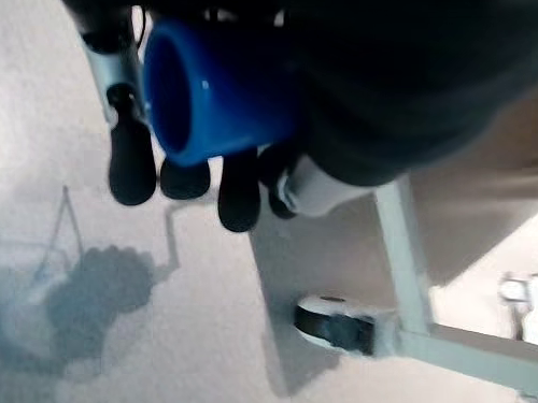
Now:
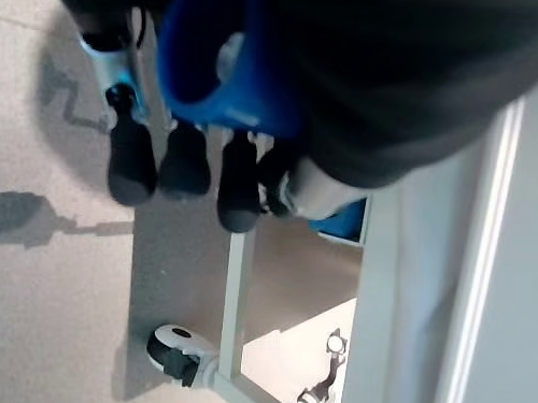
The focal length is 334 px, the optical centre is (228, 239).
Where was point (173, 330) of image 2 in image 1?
[320, 298]
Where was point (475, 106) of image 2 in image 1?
on the gripper
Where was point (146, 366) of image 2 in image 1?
[301, 350]
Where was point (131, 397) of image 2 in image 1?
[295, 390]
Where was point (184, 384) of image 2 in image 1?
[363, 352]
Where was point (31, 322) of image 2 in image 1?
[163, 317]
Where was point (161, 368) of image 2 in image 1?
[325, 342]
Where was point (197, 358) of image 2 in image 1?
[369, 318]
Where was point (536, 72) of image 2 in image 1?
on the gripper
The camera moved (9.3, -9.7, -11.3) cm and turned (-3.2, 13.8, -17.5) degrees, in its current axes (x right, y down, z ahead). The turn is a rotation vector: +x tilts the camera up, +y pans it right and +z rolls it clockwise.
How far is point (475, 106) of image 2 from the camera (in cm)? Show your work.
Match in image 1: it moves with the camera, so can't triangulate
Depth by eye ≈ 5.8 cm
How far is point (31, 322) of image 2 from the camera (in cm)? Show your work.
Match in image 1: (163, 317)
Lens distortion: small
Corrected for the turn = (163, 317) rotated by (3.2, -13.8, 17.5) degrees = (56, 266)
Parallax in y = 266 - 322 = -56 px
Pixels from centre = 266 - 239 = 27 px
Depth = (focal length * move down - pixels from centre * move ahead) / parallax = (334 * (-9.7) - 27 * (-11.3)) / (-56) = (-3239.8 - (-305.1)) / (-56) = -2934.7 / (-56) = 52.4 cm
